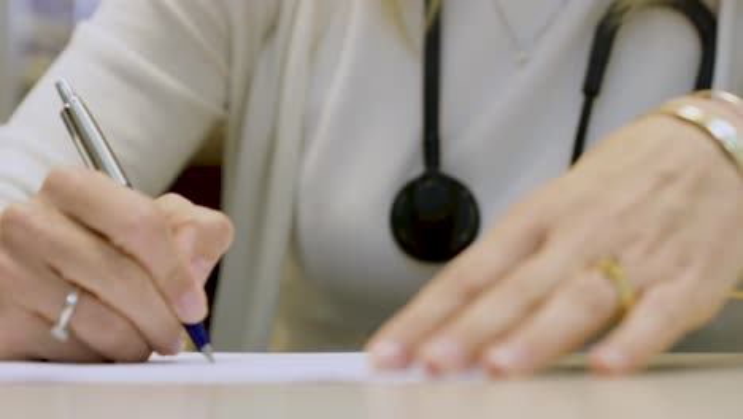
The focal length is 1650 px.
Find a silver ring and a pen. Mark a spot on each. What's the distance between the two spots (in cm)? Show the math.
Silver ring: at (65, 318), depth ≈ 65.2 cm
Pen: at (113, 169), depth ≈ 67.2 cm
Difference across the image ≈ 6.1 cm
Depth difference = 67.2 - 65.2 = 2.0 cm
Straight-line distance = √(difference across the image² + depth difference²) = √(6.1² + 2.0²) = 6.4 cm
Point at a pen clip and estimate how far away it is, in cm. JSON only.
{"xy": [76, 138], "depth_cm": 67.6}
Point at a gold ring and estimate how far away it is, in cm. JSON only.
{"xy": [618, 281], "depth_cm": 60.5}
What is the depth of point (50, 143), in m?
0.83
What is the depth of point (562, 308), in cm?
59.1
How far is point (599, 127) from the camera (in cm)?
88.1
